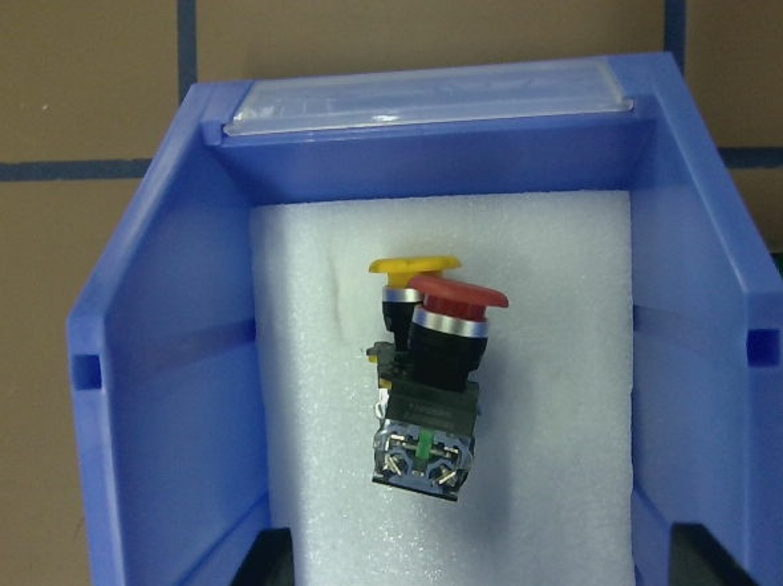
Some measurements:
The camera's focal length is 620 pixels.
the foam liner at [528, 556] left/right of gripper ... right
L/R of the yellow button at [400, 271] w.r.t. gripper ... left
tool tip to the yellow button at [400, 271] along axis ... 9.2cm
